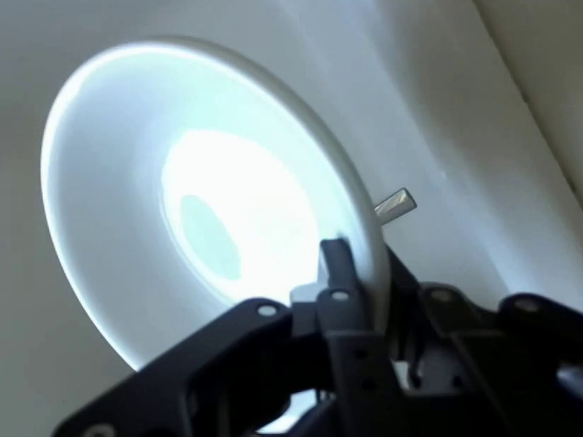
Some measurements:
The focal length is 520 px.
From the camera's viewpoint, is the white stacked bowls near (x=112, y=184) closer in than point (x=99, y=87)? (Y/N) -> N
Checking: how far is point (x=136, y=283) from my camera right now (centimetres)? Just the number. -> 21.6
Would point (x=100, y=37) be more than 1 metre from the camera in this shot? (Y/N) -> N
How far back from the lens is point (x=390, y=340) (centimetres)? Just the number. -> 14.4
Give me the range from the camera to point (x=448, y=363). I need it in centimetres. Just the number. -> 10.4
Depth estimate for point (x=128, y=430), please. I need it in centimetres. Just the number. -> 8.4
